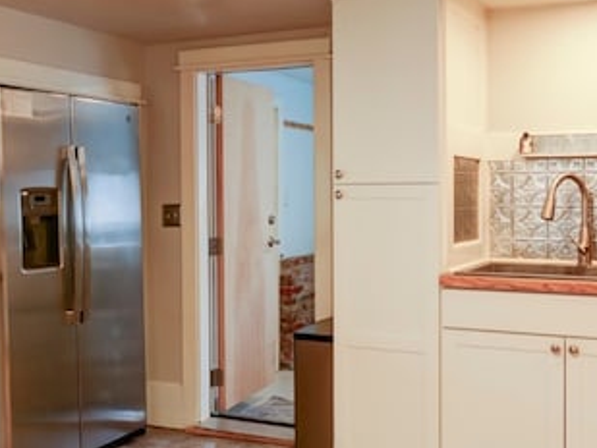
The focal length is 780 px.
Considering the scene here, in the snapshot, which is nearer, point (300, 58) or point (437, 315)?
point (437, 315)

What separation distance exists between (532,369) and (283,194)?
9.65ft

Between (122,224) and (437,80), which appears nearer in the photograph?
(437,80)

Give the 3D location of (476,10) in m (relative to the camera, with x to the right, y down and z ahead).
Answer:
(0.76, -0.91, 3.33)

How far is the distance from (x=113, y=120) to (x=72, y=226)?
600mm

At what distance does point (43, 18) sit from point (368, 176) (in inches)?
67.3

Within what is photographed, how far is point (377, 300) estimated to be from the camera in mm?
3106

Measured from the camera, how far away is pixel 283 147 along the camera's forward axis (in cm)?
545

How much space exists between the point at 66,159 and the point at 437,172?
1676mm

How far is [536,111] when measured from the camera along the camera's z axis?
11.3 ft

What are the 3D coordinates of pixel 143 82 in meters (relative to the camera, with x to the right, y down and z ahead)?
(-0.84, -0.77, 4.28)

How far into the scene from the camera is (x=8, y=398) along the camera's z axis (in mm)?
3296

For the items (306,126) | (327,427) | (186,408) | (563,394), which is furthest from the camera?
(306,126)

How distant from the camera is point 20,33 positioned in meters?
3.52

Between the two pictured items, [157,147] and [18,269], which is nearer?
[18,269]

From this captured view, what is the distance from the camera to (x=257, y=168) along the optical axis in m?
4.74

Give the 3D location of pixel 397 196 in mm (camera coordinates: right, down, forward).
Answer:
(386, -109, 3052)

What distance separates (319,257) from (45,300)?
1.27 m

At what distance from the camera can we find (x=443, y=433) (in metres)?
2.99

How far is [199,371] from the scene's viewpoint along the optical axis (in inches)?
164

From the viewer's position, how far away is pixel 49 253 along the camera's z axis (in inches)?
139

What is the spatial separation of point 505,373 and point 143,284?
206 centimetres

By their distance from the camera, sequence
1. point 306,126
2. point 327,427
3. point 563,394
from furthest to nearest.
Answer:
point 306,126 → point 327,427 → point 563,394
